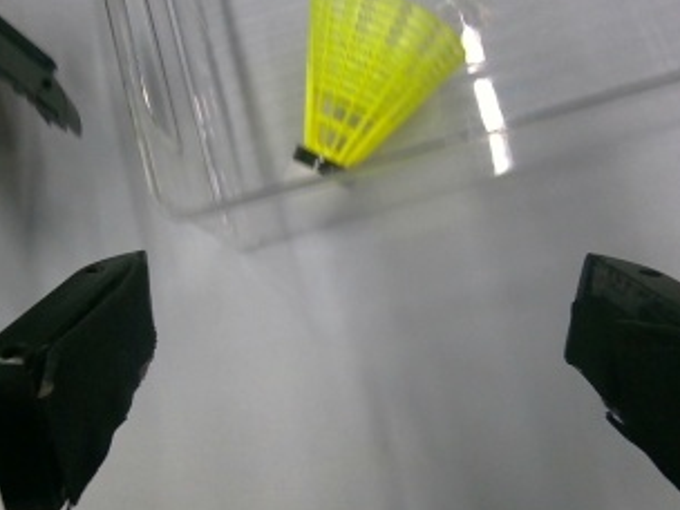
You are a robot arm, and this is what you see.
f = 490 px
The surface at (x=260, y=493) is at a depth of 7.9in.
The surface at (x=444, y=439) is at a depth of 7.8in.
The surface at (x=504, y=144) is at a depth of 8.4in.
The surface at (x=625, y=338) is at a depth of 3.2in.
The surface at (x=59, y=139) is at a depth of 8.9in.
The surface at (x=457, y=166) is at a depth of 8.4in.
